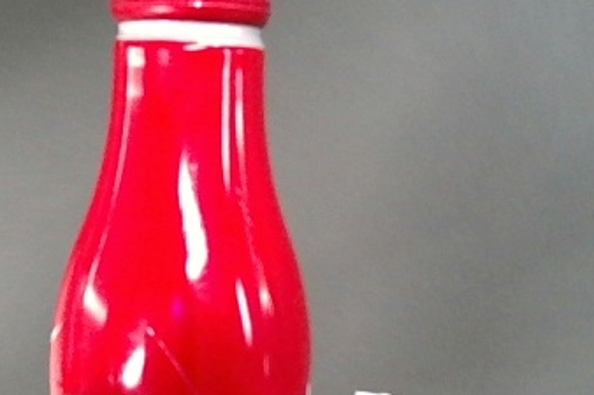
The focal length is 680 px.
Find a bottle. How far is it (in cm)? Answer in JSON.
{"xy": [181, 318], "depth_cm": 10.1}
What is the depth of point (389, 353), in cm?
31.5
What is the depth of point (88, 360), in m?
0.106
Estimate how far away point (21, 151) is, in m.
0.309
